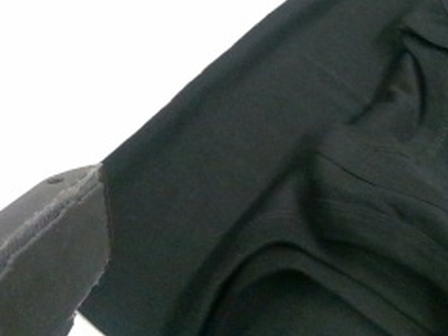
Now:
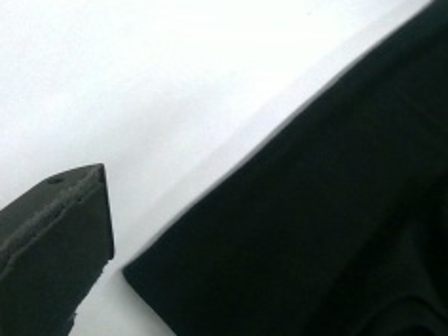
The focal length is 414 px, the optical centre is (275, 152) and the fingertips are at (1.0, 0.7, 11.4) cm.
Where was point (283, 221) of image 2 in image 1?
[173, 184]
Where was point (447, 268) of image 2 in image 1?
[317, 213]
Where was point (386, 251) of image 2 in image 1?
[267, 204]
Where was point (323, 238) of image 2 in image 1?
[213, 197]
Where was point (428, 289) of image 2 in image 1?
[302, 236]
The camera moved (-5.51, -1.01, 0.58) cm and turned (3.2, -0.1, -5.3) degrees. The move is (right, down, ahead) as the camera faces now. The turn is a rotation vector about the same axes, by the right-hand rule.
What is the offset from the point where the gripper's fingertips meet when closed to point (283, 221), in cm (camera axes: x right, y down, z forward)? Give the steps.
Match in image 1: (173, 184)
Lens distortion: small
Without the rotation = (173, 184) rotated by (-3.2, 0.1, 5.3) degrees = (170, 198)
Parallax in x = 170 - 283 = -113 px
Pixels from centre = 170 - 275 = -105 px
Depth = (focal length * move right - pixels from centre * move ahead) / parallax = (414 * (-5.51) - (-105) * 0.58) / (-113) = (-2281.14 - (-60.9)) / (-113) = -2220.24 / (-113) = 19.6 cm
Right of the camera = (x - centre x) * depth / focal length = (283 - 275) * 19.6 / 414 = 0.4 cm
Down from the camera = (y - centre y) * depth / focal length = (221 - 152) * 19.6 / 414 = 3.3 cm
Offset = (right, down, depth) - fingertips = (0.4, 3.3, 19.6) - (1.0, 0.7, 11.4) = (-0.6, 2.6, 8.2) cm
Between the fingers? no
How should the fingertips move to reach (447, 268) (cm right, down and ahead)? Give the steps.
Match in image 1: (317, 213)
Lens distortion: small
Without the rotation = (317, 213) rotated by (-3.2, 0.1, 5.3) degrees = (311, 241)
Parallax in x = 311 - 447 = -136 px
Pixels from centre = 311 - 275 = 36 px
Depth = (focal length * move right - pixels from centre * move ahead) / parallax = (414 * (-5.51) - 36 * 0.58) / (-136) = (-2281.14 - 20.88) / (-136) = -2302.02 / (-136) = 16.9 cm
Right of the camera = (x - centre x) * depth / focal length = (447 - 275) * 16.9 / 414 = 7.0 cm
Down from the camera = (y - centre y) * depth / focal length = (268 - 152) * 16.9 / 414 = 4.7 cm
Offset = (right, down, depth) - fingertips = (7.0, 4.7, 16.9) - (1.0, 0.7, 11.4) = (6.0, 4.0, 5.5) cm
Between the fingers? no
